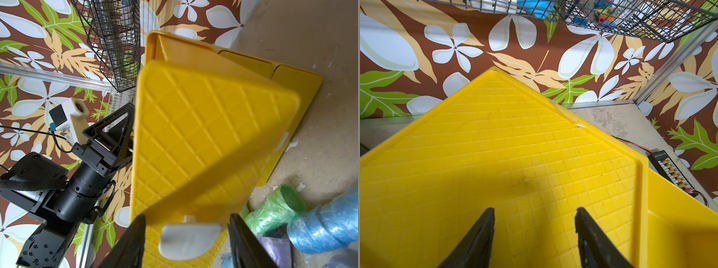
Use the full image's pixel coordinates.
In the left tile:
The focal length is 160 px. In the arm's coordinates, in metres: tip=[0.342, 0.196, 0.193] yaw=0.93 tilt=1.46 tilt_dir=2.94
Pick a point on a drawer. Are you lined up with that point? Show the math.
Drawer: at (206, 126)
Spot straight below the gripper: (187, 223)
Gap right in the image ≈ 0.052 m
Gap up in the image ≈ 0.027 m
Image right, in the arm's axes = (cos(yaw), sin(yaw)) = (cos(0.93), sin(0.93)) = (0.598, 0.802)
Image up, in the arm's axes = (-sin(yaw), cos(yaw)) = (-0.802, 0.598)
Move = gap right × image right + gap up × image up = 0.052 × (0.598, 0.802) + 0.027 × (-0.802, 0.598) = (0.009, 0.058) m
Target = tip + move = (0.342, 0.196) + (0.009, 0.058) = (0.351, 0.254) m
Length of the move = √(0.009² + 0.058²) = 0.059 m
Lined up (within 0.02 m)? 0.059 ≥ 0.02, so no
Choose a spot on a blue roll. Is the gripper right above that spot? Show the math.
Blue roll: at (357, 212)
Spot straight below the gripper: (187, 223)
Gap right in the image ≈ -0.005 m (measured parallel to the ground, though from here the point appears right of the landing spot)
Gap up in the image ≈ 0.016 m
Image right, in the arm's axes = (cos(yaw), sin(yaw)) = (cos(0.93), sin(0.93)) = (0.598, 0.802)
Image up, in the arm's axes = (-sin(yaw), cos(yaw)) = (-0.802, 0.598)
Move = gap right × image right + gap up × image up = -0.005 × (0.598, 0.802) + 0.016 × (-0.802, 0.598) = (-0.016, 0.006) m
Target = tip + move = (0.342, 0.196) + (-0.016, 0.006) = (0.326, 0.202) m
Length of the move = √((-0.016)² + 0.006²) = 0.017 m
Lined up (within 0.02 m)? 0.017 < 0.02, so yes
